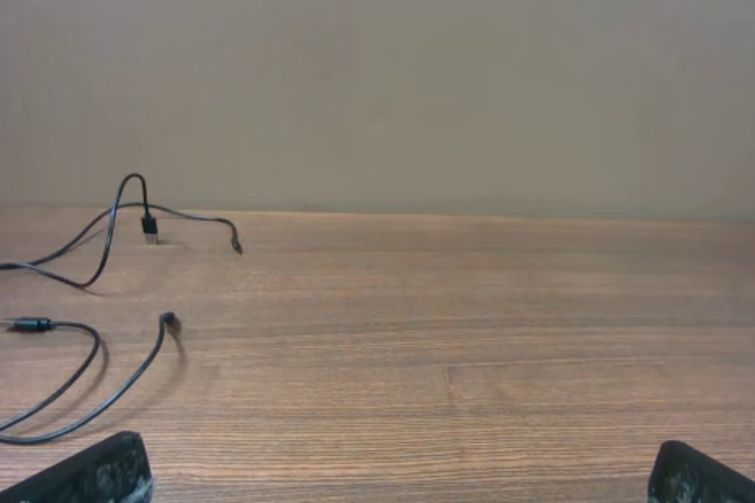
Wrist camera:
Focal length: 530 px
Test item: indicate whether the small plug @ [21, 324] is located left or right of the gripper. left
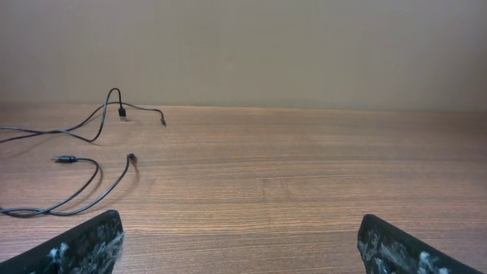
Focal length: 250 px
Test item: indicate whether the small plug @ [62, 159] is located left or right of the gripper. left
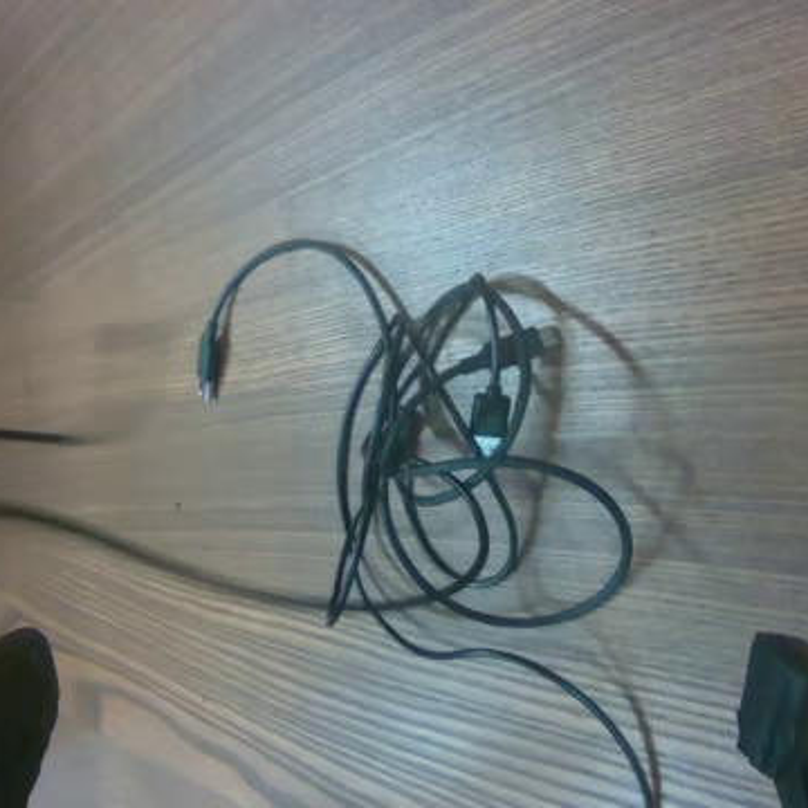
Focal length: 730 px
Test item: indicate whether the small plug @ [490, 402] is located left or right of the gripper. right
